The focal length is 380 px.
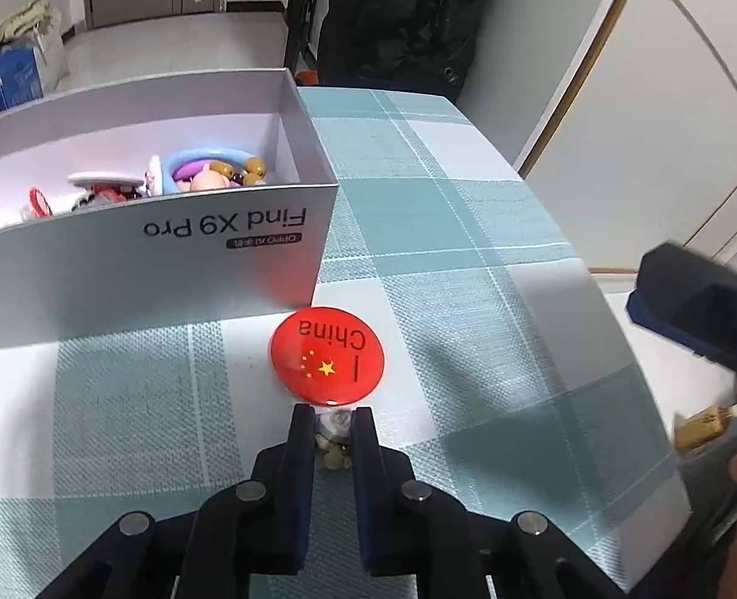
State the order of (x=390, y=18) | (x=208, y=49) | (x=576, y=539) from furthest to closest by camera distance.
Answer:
(x=208, y=49), (x=390, y=18), (x=576, y=539)

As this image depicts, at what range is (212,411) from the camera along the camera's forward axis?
0.380ft

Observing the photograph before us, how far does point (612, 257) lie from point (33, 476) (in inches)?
36.70

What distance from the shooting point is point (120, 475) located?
9.3cm

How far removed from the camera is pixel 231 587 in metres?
0.044

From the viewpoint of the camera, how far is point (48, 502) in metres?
0.078

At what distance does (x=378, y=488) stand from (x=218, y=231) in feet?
0.262

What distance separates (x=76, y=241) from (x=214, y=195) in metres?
0.043

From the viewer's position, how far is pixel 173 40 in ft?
4.199

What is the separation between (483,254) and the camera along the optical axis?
0.194 m

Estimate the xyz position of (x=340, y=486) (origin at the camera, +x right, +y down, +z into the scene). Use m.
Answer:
(-0.008, 0.061, 0.112)

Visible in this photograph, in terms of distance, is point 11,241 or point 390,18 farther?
point 390,18

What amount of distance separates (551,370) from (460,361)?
0.165 feet

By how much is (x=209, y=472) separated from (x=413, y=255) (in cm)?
13.1

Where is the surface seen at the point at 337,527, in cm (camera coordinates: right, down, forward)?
(-0.9, 7.2, 10.4)

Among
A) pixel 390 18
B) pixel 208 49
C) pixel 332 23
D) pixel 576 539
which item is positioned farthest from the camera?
pixel 208 49

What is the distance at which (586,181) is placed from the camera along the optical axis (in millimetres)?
470

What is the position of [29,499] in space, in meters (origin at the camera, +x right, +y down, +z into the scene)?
(-0.115, 0.067, 0.075)

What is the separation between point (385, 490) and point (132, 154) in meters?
0.184

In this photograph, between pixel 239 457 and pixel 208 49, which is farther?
pixel 208 49

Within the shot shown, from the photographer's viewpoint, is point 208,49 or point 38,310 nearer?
point 38,310

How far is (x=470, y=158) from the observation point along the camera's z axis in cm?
25.3

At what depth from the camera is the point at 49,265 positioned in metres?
0.083
